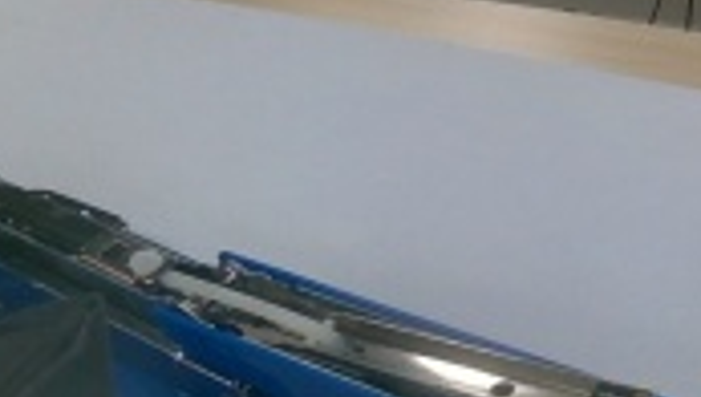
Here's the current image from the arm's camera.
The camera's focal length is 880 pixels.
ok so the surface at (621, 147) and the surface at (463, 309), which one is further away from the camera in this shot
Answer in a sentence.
Ranking the surface at (621, 147) and the surface at (463, 309) by depth, the farther comes out as the surface at (621, 147).
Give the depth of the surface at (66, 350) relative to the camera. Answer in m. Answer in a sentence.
The camera sees the surface at (66, 350) at a depth of 0.082 m.
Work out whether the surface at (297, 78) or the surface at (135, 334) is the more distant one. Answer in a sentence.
Of the surface at (297, 78) and the surface at (135, 334), the camera is farther from the surface at (297, 78).
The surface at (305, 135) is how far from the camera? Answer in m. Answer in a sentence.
The surface at (305, 135) lies at roughly 0.323 m from the camera.
